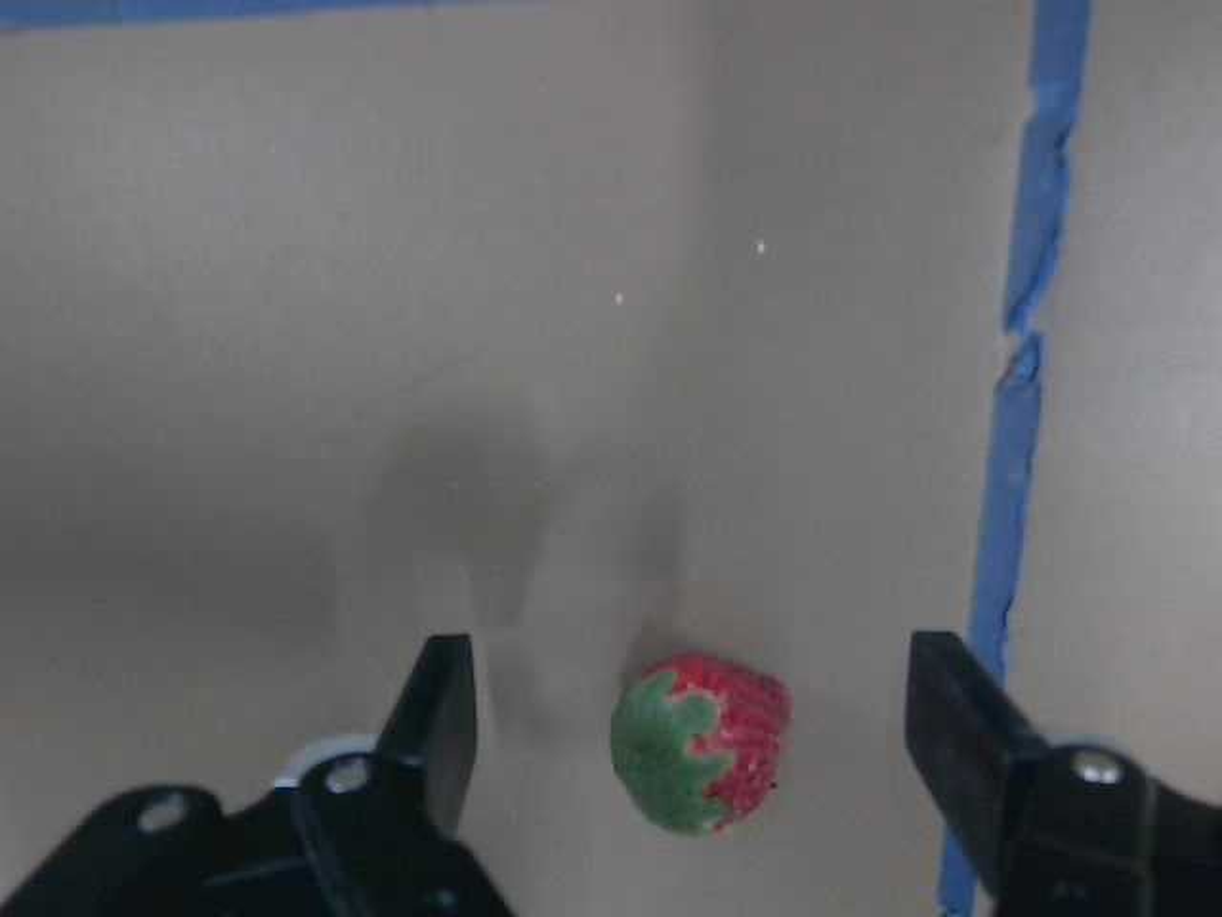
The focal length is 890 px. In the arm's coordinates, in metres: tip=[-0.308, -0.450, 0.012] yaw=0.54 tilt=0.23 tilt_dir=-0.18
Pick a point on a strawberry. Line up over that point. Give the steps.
Strawberry: pixel (697, 725)
Where the gripper would land: (690, 673)
Error right in the image ≈ 0.000 m
Error up in the image ≈ -0.004 m
Image right, in the arm's axes = (cos(yaw), sin(yaw)) = (cos(0.54), sin(0.54)) = (0.858, 0.514)
Image up, in the arm's axes = (-sin(yaw), cos(yaw)) = (-0.514, 0.858)
Move = error right · image right + error up · image up = 0.000 · (0.858, 0.514) + (-0.004) · (-0.514, 0.858) = (0.002, -0.003) m
Goal = tip + move = (-0.308, -0.450) + (0.002, -0.003) = (-0.306, -0.453) m
Distance to move = √(0.002² + (-0.003)²) = 0.004 m
Lined up to begin with (within 0.02 m)? 0.004 < 0.02, so yes
